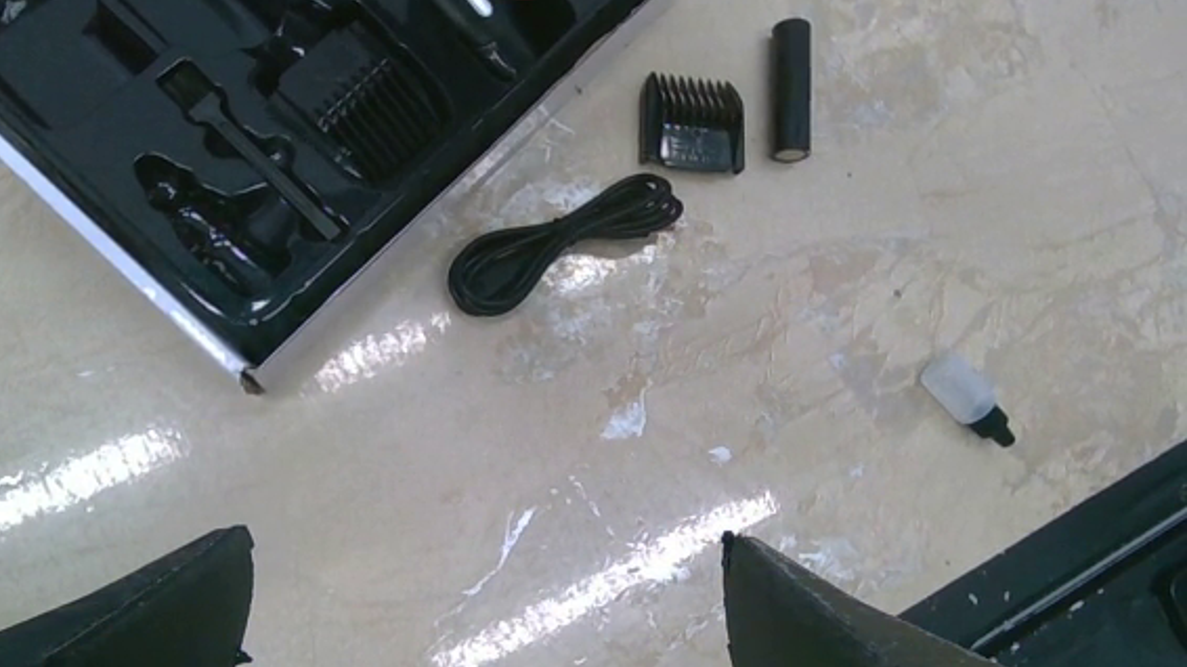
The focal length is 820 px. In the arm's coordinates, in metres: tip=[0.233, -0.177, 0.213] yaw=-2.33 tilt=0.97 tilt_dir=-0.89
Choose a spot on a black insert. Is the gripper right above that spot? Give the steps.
Black insert: at (34, 26)
Going straight down, the gripper lands at: (413, 523)
Error right in the image ≈ -0.153 m
Error up in the image ≈ 0.195 m
Image right, in the arm's axes = (cos(yaw), sin(yaw)) = (cos(-2.33), sin(-2.33)) = (-0.688, -0.725)
Image up, in the arm's axes = (-sin(yaw), cos(yaw)) = (0.725, -0.688)
Move = error right × image right + error up × image up = -0.153 × (-0.688, -0.725) + 0.195 × (0.725, -0.688) = (0.247, -0.023) m
Goal = tip + move = (0.233, -0.177) + (0.247, -0.023) = (0.480, -0.200) m
Length of the move = √(0.247² + (-0.023)²) = 0.248 m
Lined up (within 0.02 m)? 0.248 ≥ 0.02, so no
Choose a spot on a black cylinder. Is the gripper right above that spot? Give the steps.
Black cylinder: at (791, 89)
Going straight down, the gripper lands at: (413, 523)
Error right in the image ≈ 0.174 m
Error up in the image ≈ 0.205 m
Image right, in the arm's axes = (cos(yaw), sin(yaw)) = (cos(-2.33), sin(-2.33)) = (-0.688, -0.725)
Image up, in the arm's axes = (-sin(yaw), cos(yaw)) = (0.725, -0.688)
Move = error right × image right + error up × image up = 0.174 × (-0.688, -0.725) + 0.205 × (0.725, -0.688) = (0.029, -0.267) m
Goal = tip + move = (0.233, -0.177) + (0.029, -0.267) = (0.262, -0.444) m
Length of the move = √(0.029² + (-0.267)²) = 0.269 m
Lined up (within 0.02 m)? 0.269 ≥ 0.02, so no
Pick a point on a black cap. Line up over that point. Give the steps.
Black cap: at (988, 424)
Going straight down, the gripper lands at: (413, 523)
Error right in the image ≈ 0.276 m
Error up in the image ≈ 0.047 m
Image right, in the arm's axes = (cos(yaw), sin(yaw)) = (cos(-2.33), sin(-2.33)) = (-0.688, -0.725)
Image up, in the arm's axes = (-sin(yaw), cos(yaw)) = (0.725, -0.688)
Move = error right × image right + error up × image up = 0.276 × (-0.688, -0.725) + 0.047 × (0.725, -0.688) = (-0.156, -0.232) m
Goal = tip + move = (0.233, -0.177) + (-0.156, -0.232) = (0.077, -0.409) m
Length of the move = √((-0.156)² + (-0.232)²) = 0.280 m
Lined up before the move (within 0.02 m)? 0.280 ≥ 0.02, so no
